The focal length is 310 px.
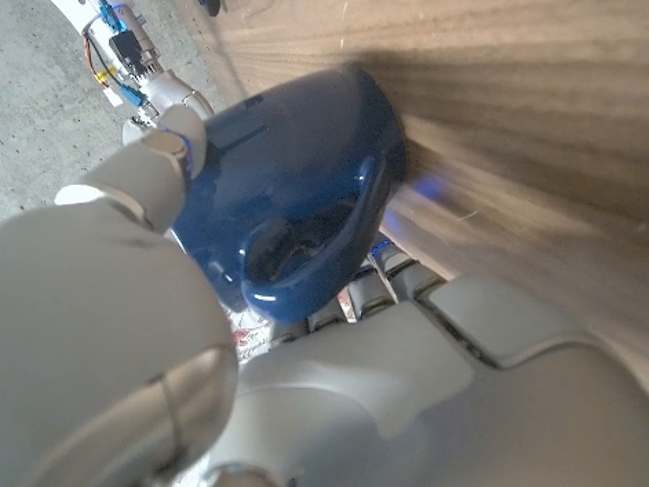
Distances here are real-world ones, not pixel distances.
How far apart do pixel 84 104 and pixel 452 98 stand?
95.1 cm

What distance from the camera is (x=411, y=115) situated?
13.4 centimetres

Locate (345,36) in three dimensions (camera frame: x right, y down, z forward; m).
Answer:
(0.010, -0.091, 0.150)

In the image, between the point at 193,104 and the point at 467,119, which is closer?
the point at 467,119

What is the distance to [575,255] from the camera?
0.316 feet

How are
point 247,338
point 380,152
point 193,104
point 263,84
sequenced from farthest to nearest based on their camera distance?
point 247,338 → point 193,104 → point 263,84 → point 380,152

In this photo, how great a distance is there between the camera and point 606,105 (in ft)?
0.228

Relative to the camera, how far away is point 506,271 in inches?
5.11

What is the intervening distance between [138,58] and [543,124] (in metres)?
0.434

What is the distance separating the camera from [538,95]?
8.2 centimetres

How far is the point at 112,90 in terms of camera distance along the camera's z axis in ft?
1.303

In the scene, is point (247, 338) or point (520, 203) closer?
point (520, 203)

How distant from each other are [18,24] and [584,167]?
1.017m

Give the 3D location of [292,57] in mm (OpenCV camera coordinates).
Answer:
(-23, -124, 227)

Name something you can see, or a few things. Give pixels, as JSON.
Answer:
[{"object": "dark blue mug", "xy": [298, 175]}]

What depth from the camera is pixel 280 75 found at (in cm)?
27.4

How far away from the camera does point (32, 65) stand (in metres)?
0.696

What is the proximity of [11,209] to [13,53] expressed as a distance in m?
0.344
